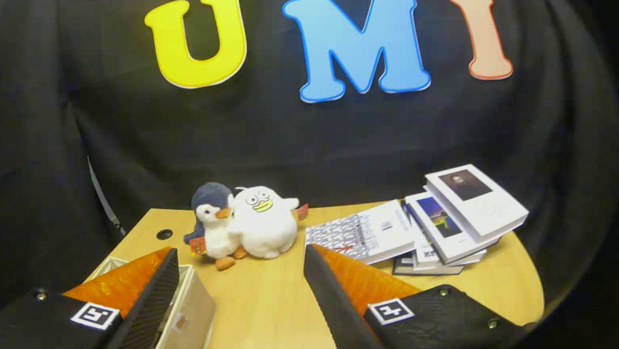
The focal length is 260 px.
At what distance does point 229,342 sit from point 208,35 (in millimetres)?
828

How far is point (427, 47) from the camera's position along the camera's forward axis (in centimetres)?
54.3

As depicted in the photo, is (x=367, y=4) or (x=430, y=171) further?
(x=430, y=171)

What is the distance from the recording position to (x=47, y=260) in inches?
22.28

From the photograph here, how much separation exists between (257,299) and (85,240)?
0.856m

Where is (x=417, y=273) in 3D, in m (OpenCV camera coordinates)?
(0.243, 0.241, 0.496)

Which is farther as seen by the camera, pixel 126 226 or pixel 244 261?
pixel 126 226

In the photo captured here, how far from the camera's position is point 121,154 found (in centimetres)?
78.5

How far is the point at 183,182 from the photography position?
815 mm

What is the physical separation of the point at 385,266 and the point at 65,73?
128.2 cm

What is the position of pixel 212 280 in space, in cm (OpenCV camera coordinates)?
(-21.0, 29.4, 54.4)

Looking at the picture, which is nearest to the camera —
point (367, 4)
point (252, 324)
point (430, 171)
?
point (252, 324)

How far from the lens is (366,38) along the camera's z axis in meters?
0.545

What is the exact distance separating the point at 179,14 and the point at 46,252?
1085mm

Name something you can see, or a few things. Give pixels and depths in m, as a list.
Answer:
- storage box [185,330]: 0.314 m

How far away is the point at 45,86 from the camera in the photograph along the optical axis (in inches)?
20.65

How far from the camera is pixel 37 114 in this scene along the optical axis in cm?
51.8

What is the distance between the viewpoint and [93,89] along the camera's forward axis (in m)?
0.643
